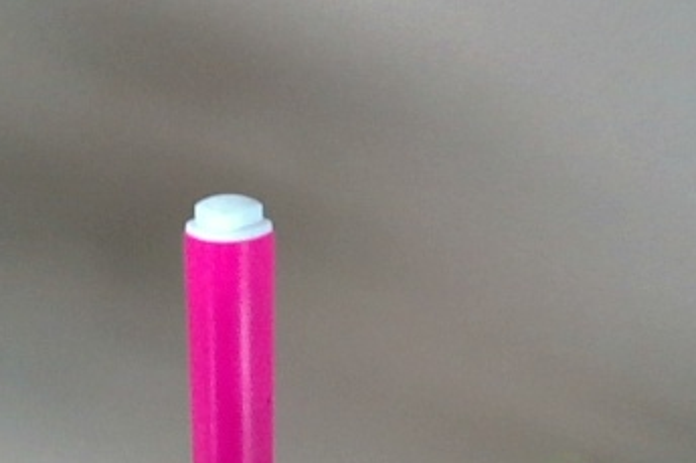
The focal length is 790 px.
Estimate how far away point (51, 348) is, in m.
0.396
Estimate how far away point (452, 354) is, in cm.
41.0
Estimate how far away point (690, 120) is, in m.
0.354
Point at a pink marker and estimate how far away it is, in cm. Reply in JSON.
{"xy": [233, 387], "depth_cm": 13.5}
